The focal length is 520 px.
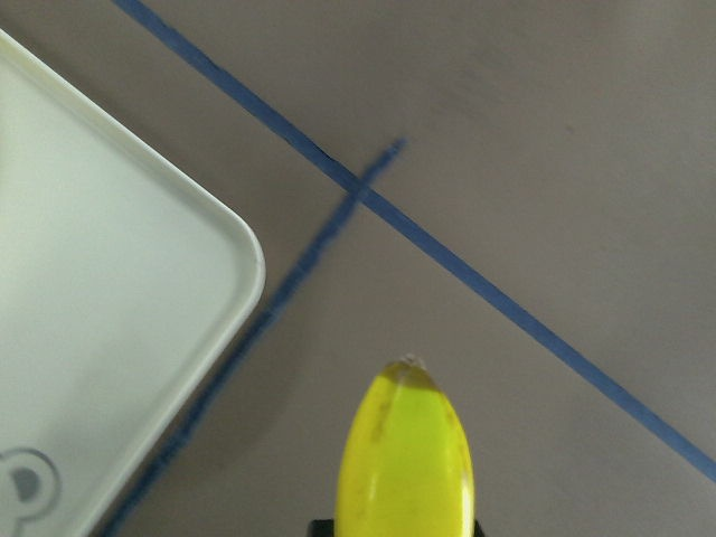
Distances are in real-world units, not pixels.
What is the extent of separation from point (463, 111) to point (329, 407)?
0.612 ft

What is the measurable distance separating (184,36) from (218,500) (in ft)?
0.826

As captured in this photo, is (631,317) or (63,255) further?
(631,317)

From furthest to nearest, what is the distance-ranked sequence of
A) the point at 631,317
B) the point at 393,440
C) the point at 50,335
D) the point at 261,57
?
the point at 631,317 > the point at 261,57 > the point at 50,335 > the point at 393,440

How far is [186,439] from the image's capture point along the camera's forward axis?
27.5cm

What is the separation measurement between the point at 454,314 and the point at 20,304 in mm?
231

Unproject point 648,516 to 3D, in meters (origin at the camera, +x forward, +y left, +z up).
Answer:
(0.308, -0.173, -0.146)

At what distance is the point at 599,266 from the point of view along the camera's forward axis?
12.28 inches

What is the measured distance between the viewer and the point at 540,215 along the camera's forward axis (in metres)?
0.308

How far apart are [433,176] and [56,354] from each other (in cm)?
22.4

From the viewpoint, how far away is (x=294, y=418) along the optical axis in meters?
0.284

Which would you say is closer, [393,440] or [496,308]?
[393,440]

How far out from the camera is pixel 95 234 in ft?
0.893

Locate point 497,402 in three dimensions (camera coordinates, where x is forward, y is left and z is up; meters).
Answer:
(0.299, -0.080, -0.075)

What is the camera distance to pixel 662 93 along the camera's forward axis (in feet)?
1.060

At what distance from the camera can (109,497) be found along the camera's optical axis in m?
0.266

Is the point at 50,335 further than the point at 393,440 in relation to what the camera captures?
Yes

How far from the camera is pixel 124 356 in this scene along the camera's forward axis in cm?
27.1

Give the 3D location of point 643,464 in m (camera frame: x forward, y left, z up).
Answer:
(0.310, -0.170, -0.116)

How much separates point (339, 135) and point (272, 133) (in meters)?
0.037

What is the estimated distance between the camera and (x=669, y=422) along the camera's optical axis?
1.029ft

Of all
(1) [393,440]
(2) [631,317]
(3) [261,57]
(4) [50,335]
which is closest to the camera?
(1) [393,440]

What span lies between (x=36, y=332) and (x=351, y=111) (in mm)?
205
